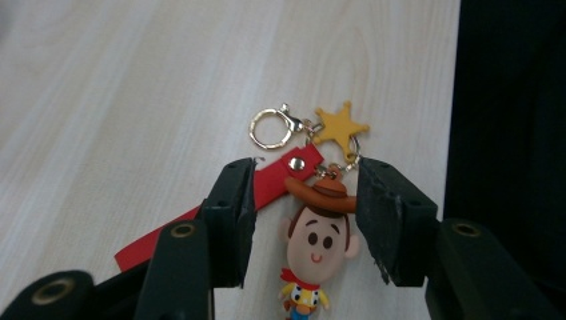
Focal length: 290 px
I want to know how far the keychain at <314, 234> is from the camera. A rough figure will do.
12 cm
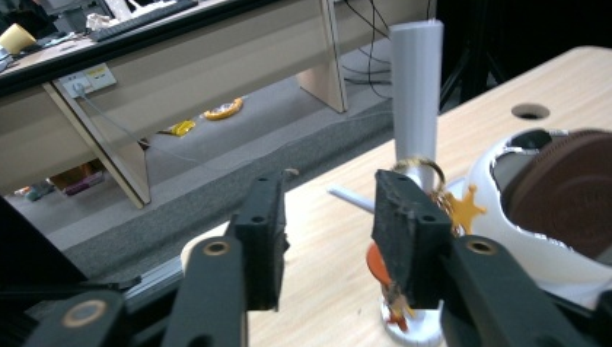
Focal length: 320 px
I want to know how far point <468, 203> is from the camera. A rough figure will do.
17 cm
